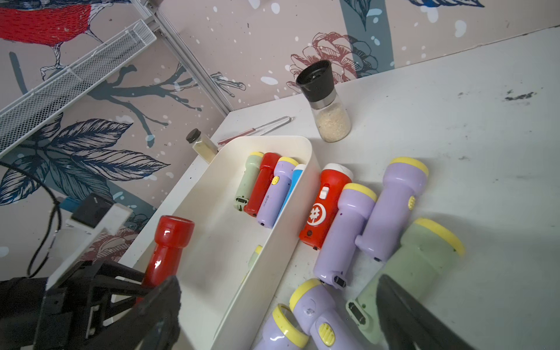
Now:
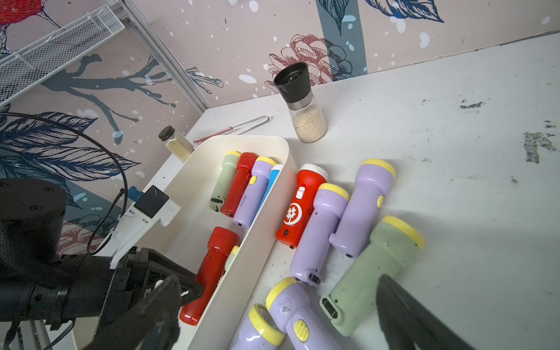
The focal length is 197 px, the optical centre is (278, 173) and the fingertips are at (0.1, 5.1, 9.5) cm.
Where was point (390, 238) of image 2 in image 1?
[424, 242]
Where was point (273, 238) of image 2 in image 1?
[296, 239]
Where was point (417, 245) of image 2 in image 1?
[456, 250]
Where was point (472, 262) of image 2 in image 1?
[524, 272]
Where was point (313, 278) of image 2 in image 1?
[338, 281]
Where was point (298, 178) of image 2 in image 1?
[322, 178]
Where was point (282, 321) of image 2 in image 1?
[307, 323]
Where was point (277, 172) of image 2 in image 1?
[299, 172]
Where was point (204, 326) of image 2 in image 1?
[229, 322]
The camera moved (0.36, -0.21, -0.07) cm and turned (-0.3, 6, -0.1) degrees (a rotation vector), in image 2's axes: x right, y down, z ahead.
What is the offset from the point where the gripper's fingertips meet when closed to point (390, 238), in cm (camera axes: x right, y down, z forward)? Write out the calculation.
Same point in image 1: (424, 242)
Lens distortion: small
Corrected for the turn = (424, 242) rotated by (0.3, -6, 0.1) degrees = (394, 236)
Disparity in x = 394 - 390 = 4 px, too small to triangulate
Depth by eye ~ 20.0 cm
Right of the camera ~ 11.4 cm
Down from the camera ~ 6.2 cm
Offset = (right, down, depth) - fingertips = (11.4, 6.2, 20.0) - (0.1, 5.1, 9.5) = (11.3, 1.1, 10.5) cm
Would closing now pinch that exact spot? no
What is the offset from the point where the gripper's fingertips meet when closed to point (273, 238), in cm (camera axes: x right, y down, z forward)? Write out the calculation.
Same point in image 1: (296, 239)
Lens distortion: small
Corrected for the turn = (296, 239) rotated by (0.3, -6, 0.1) degrees = (275, 238)
Disparity in x = 275 - 273 = 2 px, too small to triangulate
Depth by eye ~ 28.6 cm
Right of the camera ~ -0.7 cm
Down from the camera ~ 8.9 cm
Offset = (right, down, depth) - fingertips = (-0.7, 8.9, 28.6) - (0.1, 5.1, 9.5) = (-0.8, 3.8, 19.1) cm
Would closing now pinch that exact spot? no
